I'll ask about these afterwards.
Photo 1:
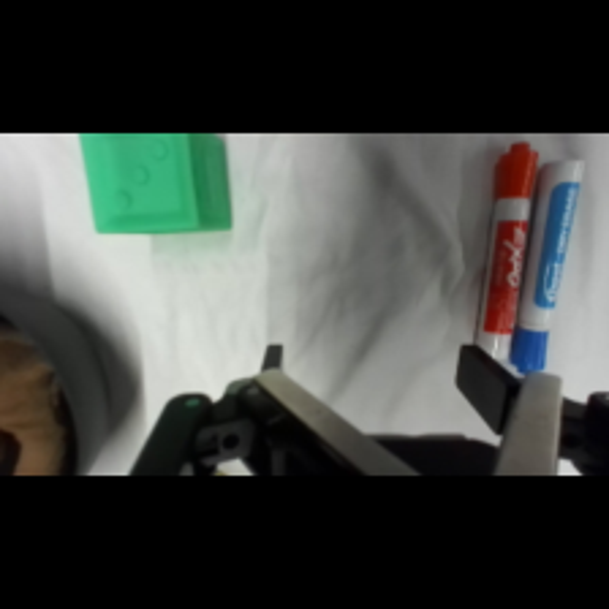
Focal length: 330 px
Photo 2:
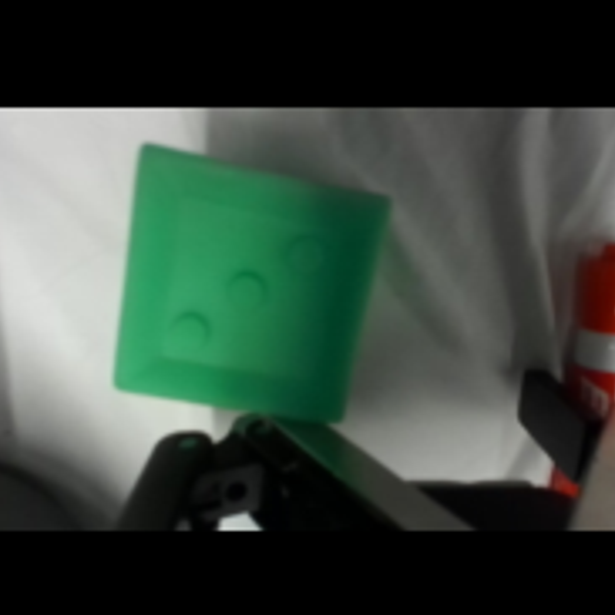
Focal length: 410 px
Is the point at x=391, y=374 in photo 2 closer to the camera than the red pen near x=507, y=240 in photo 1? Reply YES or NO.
YES
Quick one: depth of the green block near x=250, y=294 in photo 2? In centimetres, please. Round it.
10
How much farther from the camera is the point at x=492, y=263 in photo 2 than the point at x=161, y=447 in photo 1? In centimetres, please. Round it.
6
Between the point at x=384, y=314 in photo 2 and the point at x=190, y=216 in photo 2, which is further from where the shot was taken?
point at x=384, y=314 in photo 2
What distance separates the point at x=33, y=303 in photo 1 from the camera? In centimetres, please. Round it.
20
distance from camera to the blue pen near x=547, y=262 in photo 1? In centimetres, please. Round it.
19
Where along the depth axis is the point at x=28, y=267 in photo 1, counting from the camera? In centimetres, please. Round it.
23
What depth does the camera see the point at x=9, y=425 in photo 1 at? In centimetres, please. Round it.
19
